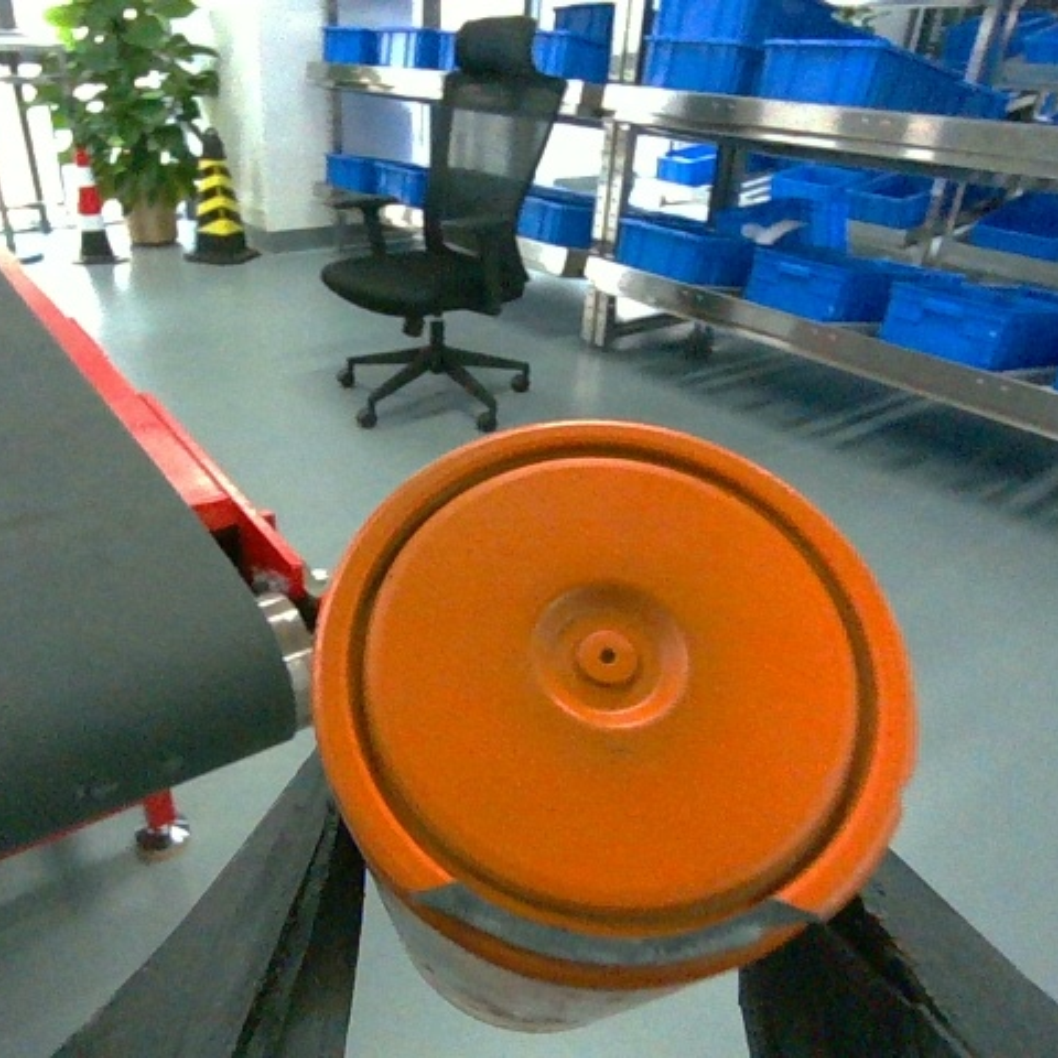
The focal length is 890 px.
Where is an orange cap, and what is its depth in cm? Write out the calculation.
Position in the image: (613, 710)
Endpoints: (316, 705), (911, 705)
Apparent size = 911 - 316 = 595 px
Actual size ≈ 4.4 cm
Depth = focal length * actual size / apparent size = 890 * 4.4 / 595 = 6.6 cm
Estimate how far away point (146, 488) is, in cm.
62.4
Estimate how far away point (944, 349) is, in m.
2.33
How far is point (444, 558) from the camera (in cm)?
6.7
